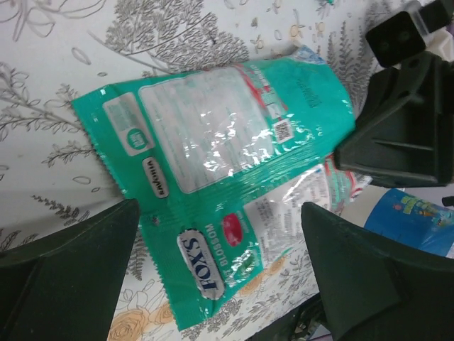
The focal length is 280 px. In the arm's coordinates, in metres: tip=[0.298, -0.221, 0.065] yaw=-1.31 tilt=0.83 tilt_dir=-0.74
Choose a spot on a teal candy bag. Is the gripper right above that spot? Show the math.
Teal candy bag: at (218, 150)
Spot straight below the gripper: (218, 206)
Gap right in the picture: about 0.007 m
Gap up in the picture: about 0.028 m
Picture right, in the arm's axes = (cos(yaw), sin(yaw)) = (cos(-1.31), sin(-1.31)) = (0.258, -0.966)
Picture up, in the arm's axes = (-sin(yaw), cos(yaw)) = (0.966, 0.258)
Move = gap right * picture right + gap up * picture up = 0.007 * (0.258, -0.966) + 0.028 * (0.966, 0.258) = (0.029, 0.000) m
Target = tip + move = (0.298, -0.221) + (0.029, 0.000) = (0.327, -0.221) m
Distance to move = sqrt(0.029^2 + 0.000^2) = 0.029 m
Lined up (within 0.02 m)? 0.029 >= 0.02, so no
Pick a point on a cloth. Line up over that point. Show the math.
Cloth: at (67, 47)
Spot straight below the gripper: (218, 206)
Gap right in the picture: about -0.047 m
Gap up in the picture: about 0.078 m
Picture right, in the arm's axes = (cos(yaw), sin(yaw)) = (cos(-1.31), sin(-1.31)) = (0.258, -0.966)
Picture up, in the arm's axes = (-sin(yaw), cos(yaw)) = (0.966, 0.258)
Move = gap right * picture right + gap up * picture up = -0.047 * (0.258, -0.966) + 0.078 * (0.966, 0.258) = (0.063, 0.066) m
Target = tip + move = (0.298, -0.221) + (0.063, 0.066) = (0.361, -0.155) m
Distance to move = sqrt(0.063^2 + 0.066^2) = 0.091 m
Lined up already (within 0.02 m)? 0.091 >= 0.02, so no
